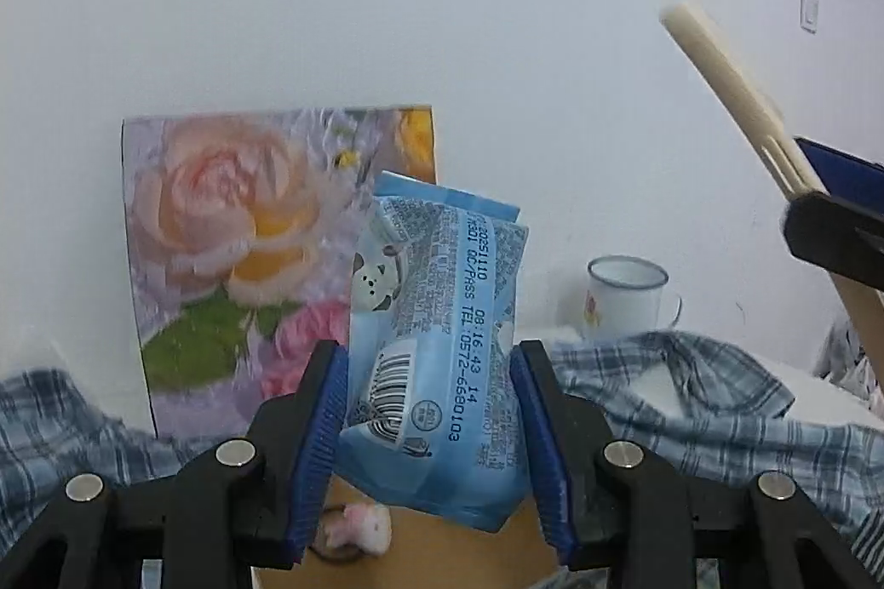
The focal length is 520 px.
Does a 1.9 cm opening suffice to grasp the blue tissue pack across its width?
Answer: No
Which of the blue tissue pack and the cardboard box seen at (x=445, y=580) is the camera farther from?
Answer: the cardboard box
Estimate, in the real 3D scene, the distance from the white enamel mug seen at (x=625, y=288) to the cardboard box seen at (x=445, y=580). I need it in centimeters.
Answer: roughly 39.8 cm
